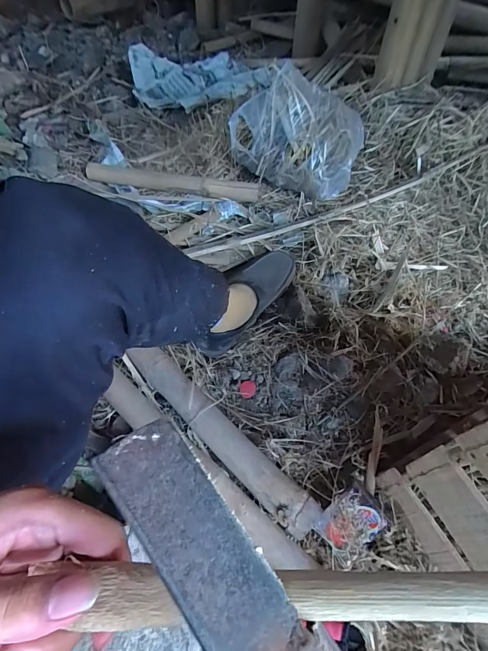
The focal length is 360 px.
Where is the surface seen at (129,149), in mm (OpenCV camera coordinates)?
(-333, -513, 1036)

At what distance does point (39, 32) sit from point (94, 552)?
1920mm

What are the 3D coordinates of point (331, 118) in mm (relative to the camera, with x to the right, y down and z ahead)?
(192, -458, 783)

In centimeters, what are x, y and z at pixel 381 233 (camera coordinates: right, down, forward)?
(30.3, -20.4, 78.5)

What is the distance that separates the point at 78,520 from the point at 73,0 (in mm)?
2004

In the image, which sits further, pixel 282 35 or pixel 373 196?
pixel 282 35

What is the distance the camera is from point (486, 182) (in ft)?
2.82

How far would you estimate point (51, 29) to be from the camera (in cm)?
146.0

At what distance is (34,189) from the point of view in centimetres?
22.5

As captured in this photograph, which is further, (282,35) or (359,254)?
(282,35)

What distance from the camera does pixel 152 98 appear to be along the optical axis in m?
1.19

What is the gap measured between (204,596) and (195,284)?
0.32 metres

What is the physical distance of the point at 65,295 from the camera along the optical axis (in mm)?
216

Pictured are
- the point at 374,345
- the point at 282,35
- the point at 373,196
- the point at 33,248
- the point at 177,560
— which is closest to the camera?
the point at 177,560

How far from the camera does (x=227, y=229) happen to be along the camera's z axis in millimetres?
794

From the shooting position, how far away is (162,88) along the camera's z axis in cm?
117.3

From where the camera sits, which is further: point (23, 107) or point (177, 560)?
point (23, 107)

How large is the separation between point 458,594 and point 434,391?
1.869ft

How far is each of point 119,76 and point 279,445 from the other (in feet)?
4.38

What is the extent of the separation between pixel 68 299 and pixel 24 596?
147 mm

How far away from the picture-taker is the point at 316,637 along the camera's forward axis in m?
0.12

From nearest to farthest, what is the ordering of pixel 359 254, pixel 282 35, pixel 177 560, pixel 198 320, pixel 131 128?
pixel 177 560 → pixel 198 320 → pixel 359 254 → pixel 131 128 → pixel 282 35

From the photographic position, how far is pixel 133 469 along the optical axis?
129 mm
